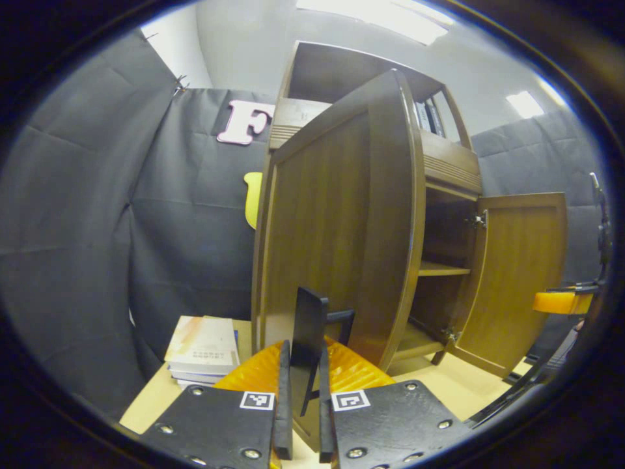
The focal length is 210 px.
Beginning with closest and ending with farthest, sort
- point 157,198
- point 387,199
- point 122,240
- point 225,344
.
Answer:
point 387,199, point 225,344, point 122,240, point 157,198

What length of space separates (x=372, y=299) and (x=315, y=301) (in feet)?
0.147

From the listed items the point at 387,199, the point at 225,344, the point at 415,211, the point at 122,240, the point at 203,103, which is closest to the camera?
the point at 415,211

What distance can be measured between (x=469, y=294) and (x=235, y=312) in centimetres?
96.5

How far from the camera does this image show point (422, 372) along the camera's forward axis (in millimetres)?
478

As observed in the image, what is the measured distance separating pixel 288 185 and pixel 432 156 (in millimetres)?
397

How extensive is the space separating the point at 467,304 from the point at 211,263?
1.013 metres

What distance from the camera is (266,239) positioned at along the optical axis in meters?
0.375

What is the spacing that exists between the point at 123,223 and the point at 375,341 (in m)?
0.979

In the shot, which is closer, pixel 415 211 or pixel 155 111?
pixel 415 211

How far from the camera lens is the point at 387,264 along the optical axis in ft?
0.412

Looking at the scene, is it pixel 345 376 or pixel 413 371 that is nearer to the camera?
pixel 345 376

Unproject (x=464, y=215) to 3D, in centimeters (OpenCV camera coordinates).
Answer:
(48.7, -6.8, 53.2)

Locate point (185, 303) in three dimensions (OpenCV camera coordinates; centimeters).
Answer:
(-59.1, 36.6, 79.0)

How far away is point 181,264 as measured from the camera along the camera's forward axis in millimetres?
798

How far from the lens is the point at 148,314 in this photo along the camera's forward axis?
689mm

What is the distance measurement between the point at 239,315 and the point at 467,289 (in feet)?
3.136

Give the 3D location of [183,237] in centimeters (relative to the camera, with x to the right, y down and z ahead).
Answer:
(-58.0, 1.4, 81.1)

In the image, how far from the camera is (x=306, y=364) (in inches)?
4.56

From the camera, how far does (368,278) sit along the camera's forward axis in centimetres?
14.0

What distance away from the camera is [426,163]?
0.431 meters

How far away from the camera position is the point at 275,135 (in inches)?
14.66

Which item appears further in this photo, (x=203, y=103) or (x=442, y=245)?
(x=203, y=103)
